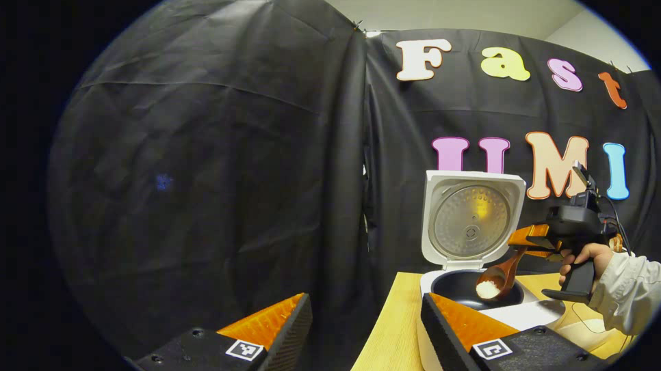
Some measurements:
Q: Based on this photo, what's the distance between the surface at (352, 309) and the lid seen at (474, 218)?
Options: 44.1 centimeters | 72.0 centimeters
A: 72.0 centimeters
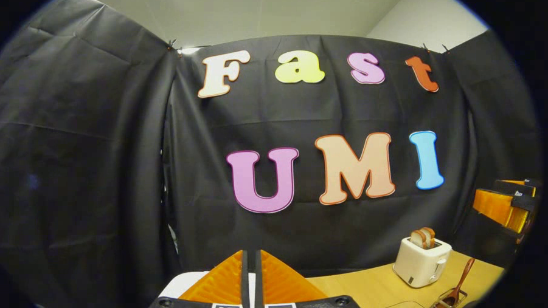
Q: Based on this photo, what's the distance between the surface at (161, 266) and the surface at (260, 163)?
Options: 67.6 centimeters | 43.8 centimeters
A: 67.6 centimeters
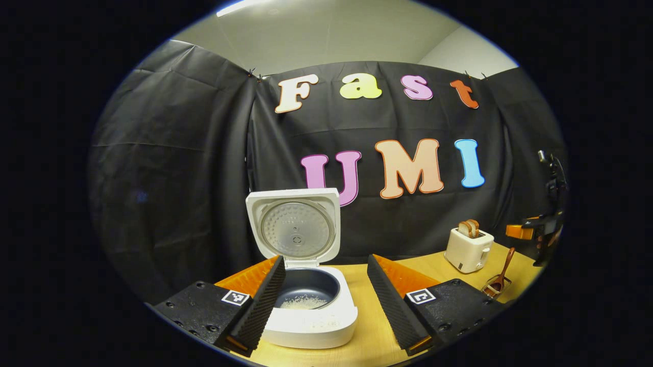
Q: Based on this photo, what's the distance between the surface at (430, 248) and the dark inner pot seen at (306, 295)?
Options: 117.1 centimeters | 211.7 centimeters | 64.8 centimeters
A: 64.8 centimeters
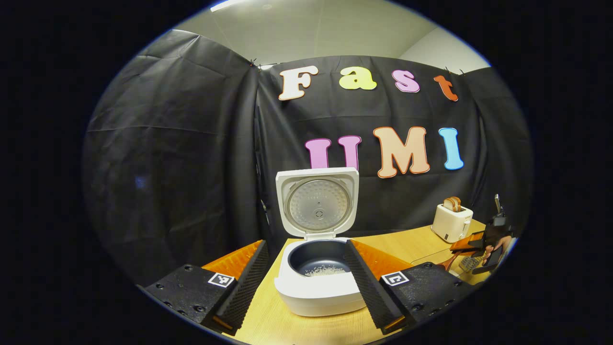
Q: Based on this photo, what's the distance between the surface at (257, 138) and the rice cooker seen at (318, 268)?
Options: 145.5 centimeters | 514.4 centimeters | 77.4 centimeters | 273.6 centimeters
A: 77.4 centimeters
